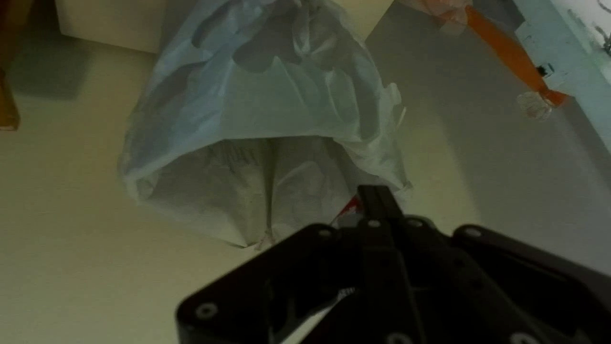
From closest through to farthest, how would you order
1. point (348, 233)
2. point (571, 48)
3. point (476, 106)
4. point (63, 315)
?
1. point (348, 233)
2. point (63, 315)
3. point (571, 48)
4. point (476, 106)

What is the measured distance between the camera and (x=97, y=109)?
0.440 m

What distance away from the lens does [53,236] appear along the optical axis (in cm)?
38.7

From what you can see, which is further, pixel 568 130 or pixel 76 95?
pixel 568 130

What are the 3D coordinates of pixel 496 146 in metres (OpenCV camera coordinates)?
(0.373, -0.053, 0.696)

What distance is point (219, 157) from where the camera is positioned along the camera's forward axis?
1.401 feet

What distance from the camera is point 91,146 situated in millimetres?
425

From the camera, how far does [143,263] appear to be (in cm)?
41.3

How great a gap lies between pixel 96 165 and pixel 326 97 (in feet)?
1.103

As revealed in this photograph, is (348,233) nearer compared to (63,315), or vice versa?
(348,233)

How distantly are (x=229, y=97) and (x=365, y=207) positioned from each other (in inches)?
4.30

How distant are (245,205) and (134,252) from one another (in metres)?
0.139

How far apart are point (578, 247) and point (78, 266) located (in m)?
0.835

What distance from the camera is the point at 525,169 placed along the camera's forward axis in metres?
0.702

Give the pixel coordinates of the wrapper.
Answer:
[348,209]

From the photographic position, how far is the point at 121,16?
17.07 inches

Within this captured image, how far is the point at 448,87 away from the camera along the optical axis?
67.1 cm

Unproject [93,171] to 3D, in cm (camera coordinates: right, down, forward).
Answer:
(-25.6, -0.2, 41.9)
